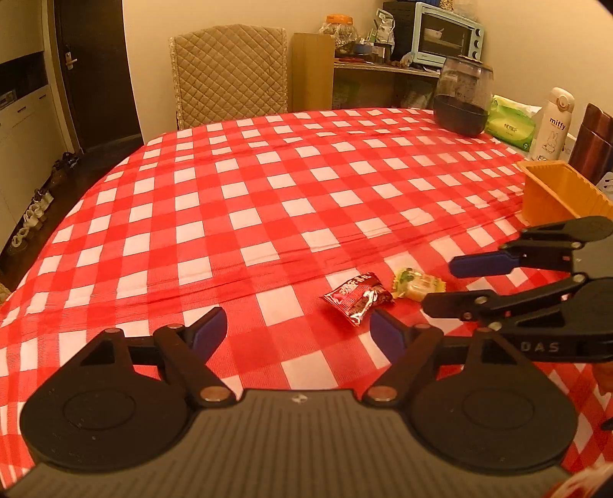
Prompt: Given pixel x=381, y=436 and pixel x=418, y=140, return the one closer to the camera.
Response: Pixel x=381, y=436.

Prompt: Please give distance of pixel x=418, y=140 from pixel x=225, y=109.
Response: ~31 inches.

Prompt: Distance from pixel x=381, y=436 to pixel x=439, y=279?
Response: ~8 inches.

